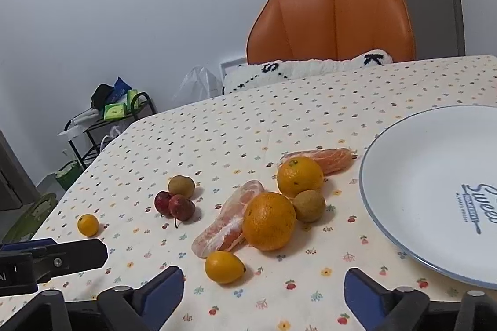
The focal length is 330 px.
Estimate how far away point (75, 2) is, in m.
1.534
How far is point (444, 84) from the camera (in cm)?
39.1
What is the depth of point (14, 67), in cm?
182.4
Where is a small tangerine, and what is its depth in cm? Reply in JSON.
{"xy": [224, 267], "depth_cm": 22.8}
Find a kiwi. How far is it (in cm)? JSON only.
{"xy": [308, 205], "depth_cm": 25.1}
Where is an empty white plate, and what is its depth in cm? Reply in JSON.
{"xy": [447, 242], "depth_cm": 19.9}
